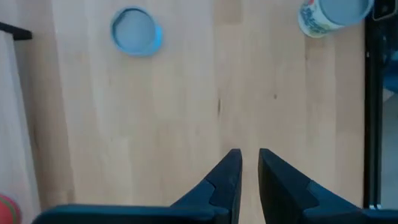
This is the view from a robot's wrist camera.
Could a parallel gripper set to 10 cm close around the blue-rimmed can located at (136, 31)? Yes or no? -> yes
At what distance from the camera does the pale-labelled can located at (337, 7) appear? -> 29.8 cm
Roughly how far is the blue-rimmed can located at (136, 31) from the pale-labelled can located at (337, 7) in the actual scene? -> 26.7 cm
